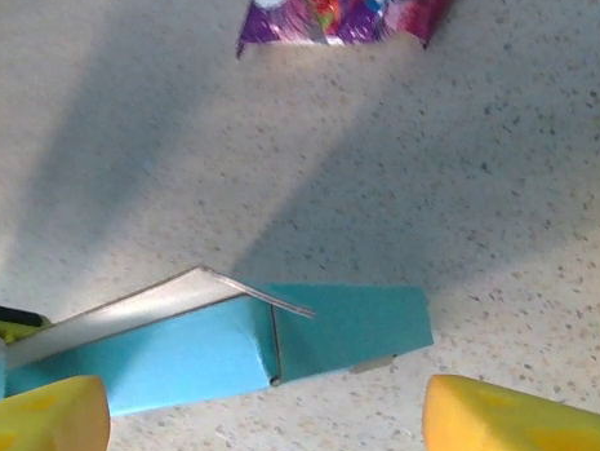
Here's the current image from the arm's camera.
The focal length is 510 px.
What margin of depth does point (x=159, y=438) have over point (x=529, y=233)? Tell me briefly.
Around 7.8 cm deeper.
What margin of depth does point (x=270, y=49) have over point (x=0, y=344)? Tell me briefly.
Around 21.7 cm deeper.
What margin of depth does point (x=541, y=204) have over point (x=284, y=319)? Tell me briefly.
Around 10.8 cm deeper.
Give me the direct distance from point (x=270, y=49) to point (x=159, y=438). Tell me briefly.
About 28.0 cm.
distance from camera to point (x=445, y=13)? Tell me briefly.
Somewhere near 30.1 cm.
I want to know how far point (x=284, y=319) is from point (x=529, y=233). Tell me briefly.
They're about 16.0 cm apart.
